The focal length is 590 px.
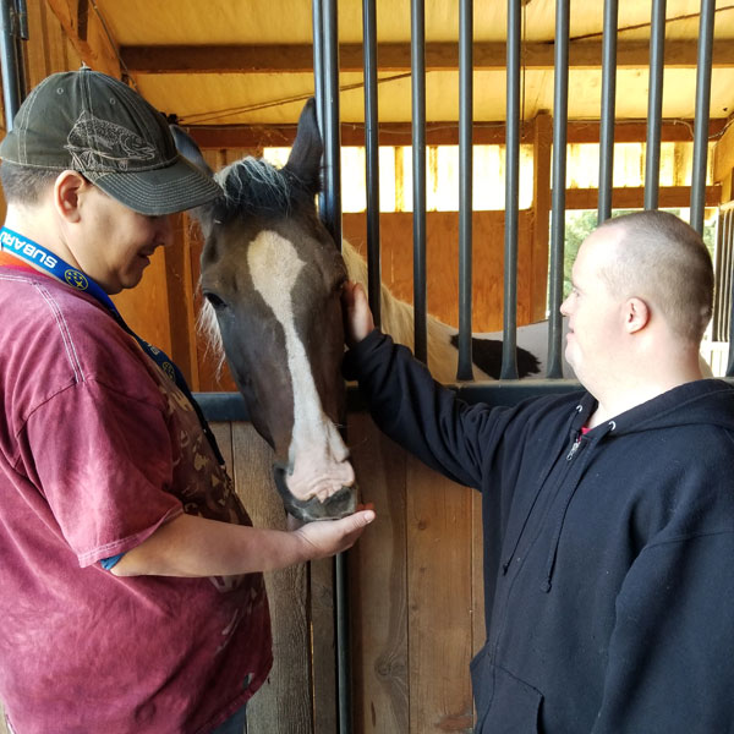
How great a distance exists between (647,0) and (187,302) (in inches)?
202

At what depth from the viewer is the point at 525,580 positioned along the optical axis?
1073mm

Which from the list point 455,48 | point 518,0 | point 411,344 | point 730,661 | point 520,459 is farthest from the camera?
point 455,48

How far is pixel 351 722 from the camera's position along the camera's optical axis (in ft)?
5.57

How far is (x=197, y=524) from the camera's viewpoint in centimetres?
85

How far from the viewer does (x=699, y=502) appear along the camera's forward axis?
0.83 m

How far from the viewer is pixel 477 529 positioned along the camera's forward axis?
5.30 ft

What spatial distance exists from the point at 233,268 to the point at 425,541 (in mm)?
900

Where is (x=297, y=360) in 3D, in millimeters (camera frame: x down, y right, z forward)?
(-14, -141, 1201)

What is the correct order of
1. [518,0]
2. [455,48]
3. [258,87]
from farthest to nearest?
[258,87], [455,48], [518,0]

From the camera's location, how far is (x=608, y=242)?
0.97m

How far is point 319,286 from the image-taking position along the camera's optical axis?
4.17 ft

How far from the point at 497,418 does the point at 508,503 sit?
0.18 m

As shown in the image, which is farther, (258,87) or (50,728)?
(258,87)

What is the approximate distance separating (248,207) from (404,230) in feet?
19.0

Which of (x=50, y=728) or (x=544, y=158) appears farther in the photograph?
(x=544, y=158)

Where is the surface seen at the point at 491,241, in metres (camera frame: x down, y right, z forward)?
(-1.50, 1.49, 7.05)

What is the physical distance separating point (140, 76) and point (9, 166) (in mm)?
5340

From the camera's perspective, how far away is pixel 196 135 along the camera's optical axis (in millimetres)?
6809

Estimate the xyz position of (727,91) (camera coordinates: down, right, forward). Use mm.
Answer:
(-3061, 3998, 6535)

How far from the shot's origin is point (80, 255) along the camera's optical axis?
878 mm

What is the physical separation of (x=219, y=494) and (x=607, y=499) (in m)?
0.67

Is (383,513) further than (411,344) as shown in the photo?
No
